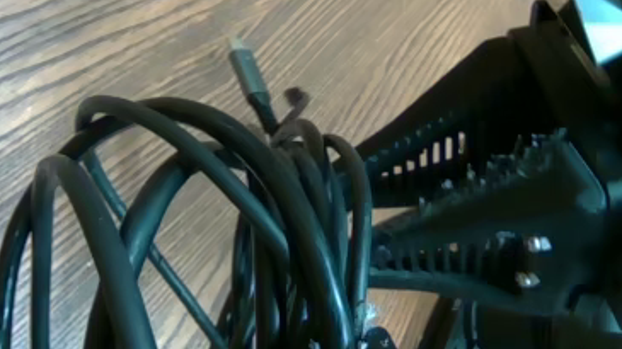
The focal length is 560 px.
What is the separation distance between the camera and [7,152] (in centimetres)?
23.5

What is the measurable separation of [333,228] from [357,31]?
0.362 meters

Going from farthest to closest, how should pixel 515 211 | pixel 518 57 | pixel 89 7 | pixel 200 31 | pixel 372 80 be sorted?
pixel 372 80, pixel 200 31, pixel 89 7, pixel 518 57, pixel 515 211

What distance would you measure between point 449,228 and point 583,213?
0.114ft

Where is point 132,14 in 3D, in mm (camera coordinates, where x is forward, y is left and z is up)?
(285, 90, 82)

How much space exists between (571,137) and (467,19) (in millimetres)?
511

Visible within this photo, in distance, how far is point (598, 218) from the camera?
0.446 ft

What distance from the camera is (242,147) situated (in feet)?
0.339

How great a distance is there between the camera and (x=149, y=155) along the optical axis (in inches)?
11.24

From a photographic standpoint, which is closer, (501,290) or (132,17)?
(501,290)

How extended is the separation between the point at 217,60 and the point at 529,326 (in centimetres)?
30.2

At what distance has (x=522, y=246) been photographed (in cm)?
15.2

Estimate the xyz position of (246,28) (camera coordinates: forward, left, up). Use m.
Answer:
(0.346, 0.040, 0.091)

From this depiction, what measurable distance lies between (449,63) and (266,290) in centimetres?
50.7

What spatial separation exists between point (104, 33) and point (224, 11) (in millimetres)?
82

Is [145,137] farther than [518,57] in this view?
Yes

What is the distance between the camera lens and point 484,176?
0.149 m

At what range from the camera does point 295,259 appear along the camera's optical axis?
9.4cm

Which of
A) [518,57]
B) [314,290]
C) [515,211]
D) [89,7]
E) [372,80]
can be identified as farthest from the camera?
[372,80]

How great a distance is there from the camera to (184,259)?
0.297 m

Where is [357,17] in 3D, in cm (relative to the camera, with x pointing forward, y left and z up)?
(44.1, -3.8, 12.7)

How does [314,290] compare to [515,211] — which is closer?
[314,290]

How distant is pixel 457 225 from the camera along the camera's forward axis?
14.9 cm
